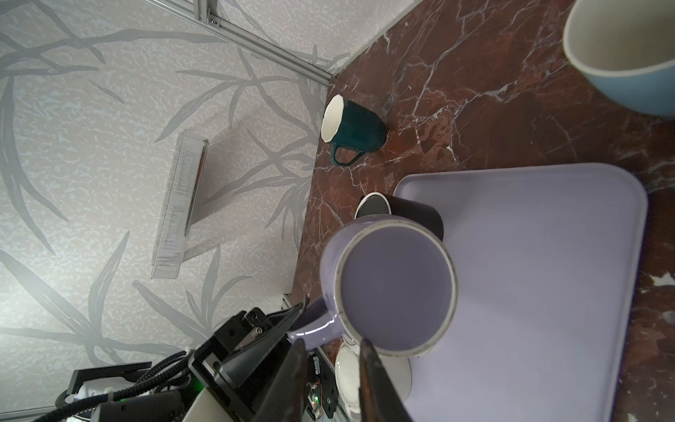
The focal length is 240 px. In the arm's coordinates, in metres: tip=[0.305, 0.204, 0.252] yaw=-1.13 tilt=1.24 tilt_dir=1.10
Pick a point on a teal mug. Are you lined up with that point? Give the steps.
Teal mug: at (352, 128)
Spot straight below the gripper: (577, 332)
Error right in the picture ≈ -0.191 m
Error up in the picture ≈ 0.307 m
Picture right, in the arm's axes = (cos(yaw), sin(yaw)) = (cos(-1.13), sin(-1.13)) = (0.427, -0.904)
Picture up, in the arm's axes = (-sin(yaw), cos(yaw)) = (0.904, 0.427)
Move = error right × picture right + error up × picture up = -0.191 × (0.427, -0.904) + 0.307 × (0.904, 0.427) = (0.196, 0.304) m
Target = tip + move = (0.305, 0.204) + (0.196, 0.304) = (0.501, 0.508) m
Length of the move = √(0.196² + 0.304²) = 0.362 m
Lined up (within 0.02 m)? 0.362 ≥ 0.02, so no
